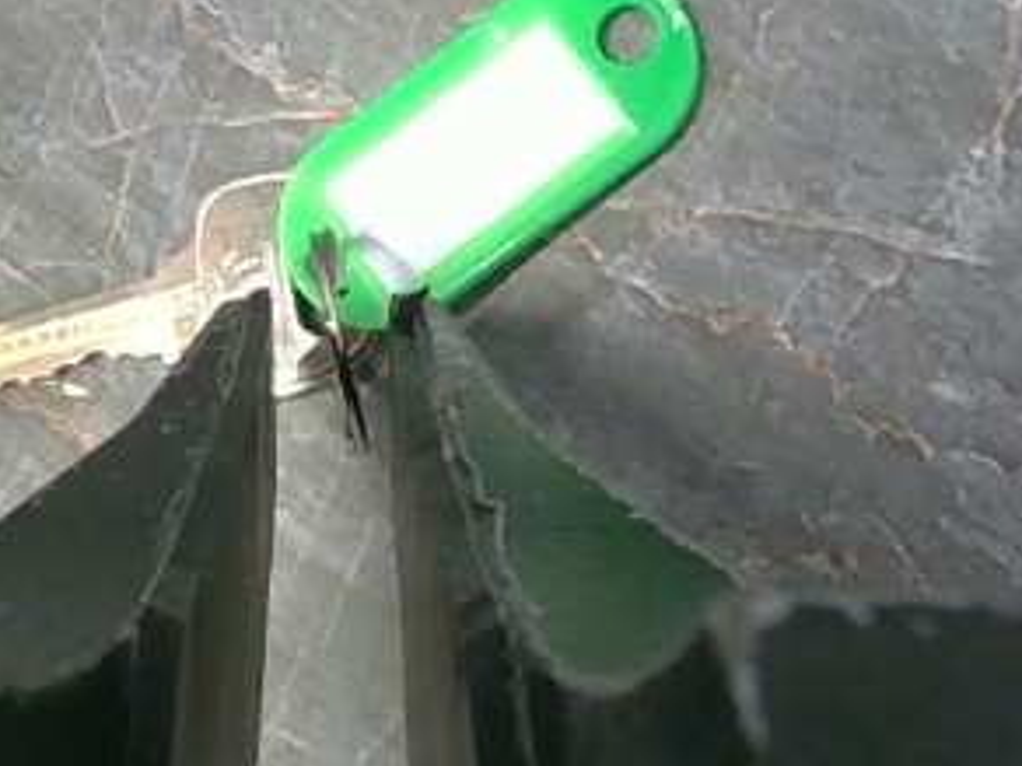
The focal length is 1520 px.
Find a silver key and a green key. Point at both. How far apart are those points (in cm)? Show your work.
Silver key: pixel (141, 320), depth ≈ 17.2 cm
Green key: pixel (544, 103), depth ≈ 15.5 cm
Offset across the image ≈ 5.0 cm
Depth offset = 17.2 - 15.5 = 1.7 cm
Straight-line distance = √(offset across the image² + depth offset²) = √(5.0² + 1.7²) = 5.3 cm
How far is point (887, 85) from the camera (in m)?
0.145
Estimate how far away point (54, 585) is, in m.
0.079
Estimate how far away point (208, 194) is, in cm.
17.1
